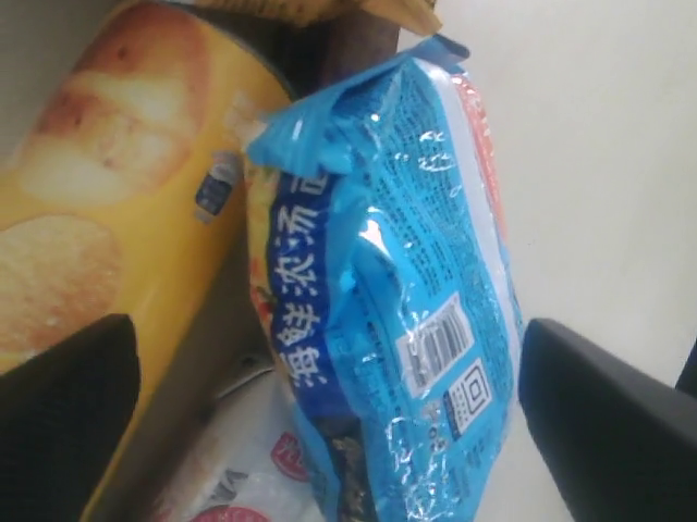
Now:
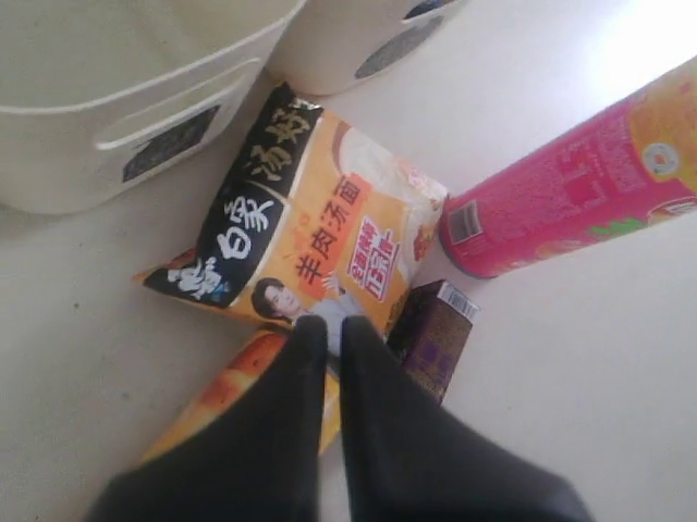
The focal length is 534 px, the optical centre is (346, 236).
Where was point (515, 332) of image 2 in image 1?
[475, 47]
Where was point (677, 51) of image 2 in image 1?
out of view
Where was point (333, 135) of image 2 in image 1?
out of view
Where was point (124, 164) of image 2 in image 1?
out of view
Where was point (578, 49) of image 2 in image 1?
out of view
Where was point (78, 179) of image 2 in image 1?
out of view
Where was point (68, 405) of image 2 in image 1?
out of view
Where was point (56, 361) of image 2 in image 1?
out of view
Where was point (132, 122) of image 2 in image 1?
out of view
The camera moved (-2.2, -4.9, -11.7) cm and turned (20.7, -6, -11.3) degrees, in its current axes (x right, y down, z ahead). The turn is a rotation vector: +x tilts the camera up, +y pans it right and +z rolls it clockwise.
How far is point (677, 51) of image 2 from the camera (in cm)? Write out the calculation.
Match in image 1: out of view, so can't triangulate
Estimated depth: about 60.6 cm
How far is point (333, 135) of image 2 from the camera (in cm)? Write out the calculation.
Match in image 1: out of view, so can't triangulate
Estimated depth: about 32.0 cm
